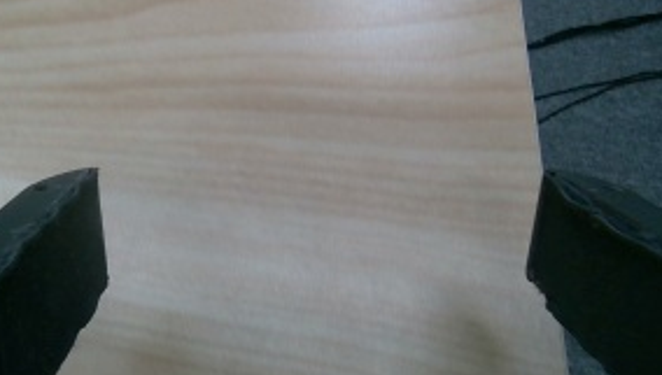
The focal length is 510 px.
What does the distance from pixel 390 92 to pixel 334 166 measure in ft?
0.101

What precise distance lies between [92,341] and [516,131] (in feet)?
0.394

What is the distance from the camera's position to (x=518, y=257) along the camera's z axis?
126 mm

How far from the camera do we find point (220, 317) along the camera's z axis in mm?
113

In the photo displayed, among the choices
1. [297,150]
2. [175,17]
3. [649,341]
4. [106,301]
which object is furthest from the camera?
[175,17]

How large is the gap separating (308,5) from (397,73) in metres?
0.040

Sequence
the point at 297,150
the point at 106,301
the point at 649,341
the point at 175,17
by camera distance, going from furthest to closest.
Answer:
the point at 175,17, the point at 297,150, the point at 106,301, the point at 649,341

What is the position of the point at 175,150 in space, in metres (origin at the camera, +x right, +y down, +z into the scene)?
(-0.042, -0.010, 0.134)

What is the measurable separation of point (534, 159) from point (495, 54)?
3.8cm

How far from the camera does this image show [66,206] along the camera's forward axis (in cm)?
7.5

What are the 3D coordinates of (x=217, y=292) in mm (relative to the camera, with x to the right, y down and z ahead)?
(-26, 24, 116)

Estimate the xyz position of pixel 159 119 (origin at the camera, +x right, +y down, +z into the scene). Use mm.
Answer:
(-49, -19, 139)

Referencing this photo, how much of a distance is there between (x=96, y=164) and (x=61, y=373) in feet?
0.176

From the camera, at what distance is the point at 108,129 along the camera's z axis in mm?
136

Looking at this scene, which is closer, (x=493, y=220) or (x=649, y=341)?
(x=649, y=341)

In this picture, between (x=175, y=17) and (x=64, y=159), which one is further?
(x=175, y=17)

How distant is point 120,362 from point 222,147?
5.9 centimetres

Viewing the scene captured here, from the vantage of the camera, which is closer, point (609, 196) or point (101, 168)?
point (609, 196)

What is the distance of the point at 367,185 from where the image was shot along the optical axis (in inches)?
5.23

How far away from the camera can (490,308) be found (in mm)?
119

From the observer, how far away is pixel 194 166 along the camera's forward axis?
13.2cm

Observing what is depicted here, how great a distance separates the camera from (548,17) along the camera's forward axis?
121.8cm

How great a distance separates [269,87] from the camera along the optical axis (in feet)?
0.482
